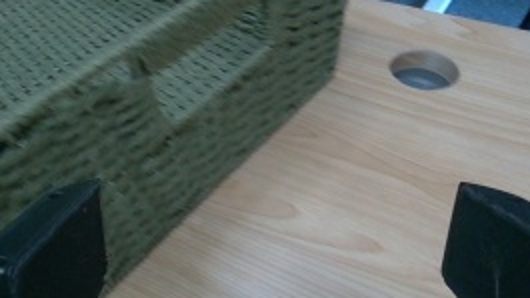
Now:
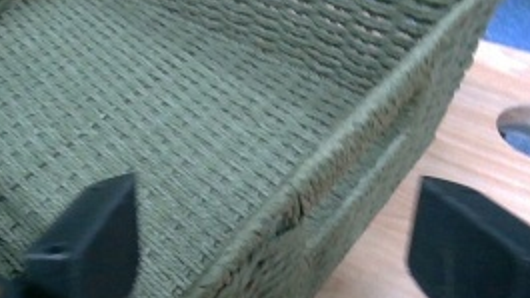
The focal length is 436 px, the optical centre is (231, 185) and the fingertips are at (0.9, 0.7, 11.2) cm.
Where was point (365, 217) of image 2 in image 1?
[253, 124]
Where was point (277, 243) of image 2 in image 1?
[124, 86]
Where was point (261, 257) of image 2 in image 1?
[108, 92]
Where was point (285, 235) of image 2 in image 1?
[131, 82]
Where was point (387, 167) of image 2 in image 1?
[255, 71]
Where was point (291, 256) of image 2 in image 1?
[143, 105]
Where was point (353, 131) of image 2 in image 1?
[183, 11]
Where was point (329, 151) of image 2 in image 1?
[162, 22]
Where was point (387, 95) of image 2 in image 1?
out of view
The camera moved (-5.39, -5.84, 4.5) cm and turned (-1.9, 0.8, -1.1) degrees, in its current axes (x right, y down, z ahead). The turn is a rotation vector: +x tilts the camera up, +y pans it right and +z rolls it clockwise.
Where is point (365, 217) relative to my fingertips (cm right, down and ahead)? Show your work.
Match in image 1: (253, 124)
Lens distortion: small
With the camera's turn undone = (253, 124) rotated by (1.9, -0.8, 1.1) degrees = (248, 110)
Shift in x = 248 - 365 = -117 px
Pixels from centre = 248 - 231 = 17 px
Depth = (focal length * move right - pixels from centre * move ahead) / shift = (436 * (-5.39) - 17 * 4.5) / (-117) = (-2350.04 - 76.5) / (-117) = -2426.54 / (-117) = 20.7 cm
Right of the camera = (x - centre x) * depth / focal length = (365 - 231) * 20.7 / 436 = 6.4 cm
Down from the camera = (y - centre y) * depth / focal length = (217 - 185) * 20.7 / 436 = 1.5 cm
From the fingertips = (right, down, depth) - fingertips = (6.4, 1.5, 20.7) - (0.9, 0.7, 11.2) = (5.5, 0.8, 9.5) cm
Between the fingers? no
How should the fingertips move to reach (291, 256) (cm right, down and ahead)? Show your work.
Match in image 1: (143, 105)
Lens distortion: small
With the camera's turn undone = (143, 105) rotated by (1.9, -0.8, 1.1) degrees = (138, 88)
Shift in y = 88 - 256 = -168 px
Pixels from centre = 88 - 185 = -97 px
Depth = (focal length * move down - pixels from centre * move ahead) / shift = (436 * (-5.84) - (-97) * 4.5) / (-168) = (-2546.24 - (-436.5)) / (-168) = -2109.74 / (-168) = 12.6 cm
Right of the camera = (x - centre x) * depth / focal length = (291 - 231) * 12.6 / 436 = 1.7 cm
Down from the camera = (y - centre y) * depth / focal length = (256 - 185) * 12.6 / 436 = 2.1 cm
From the fingertips = (right, down, depth) - fingertips = (1.7, 2.1, 12.6) - (0.9, 0.7, 11.2) = (0.8, 1.4, 1.4) cm
Between the fingers? maybe
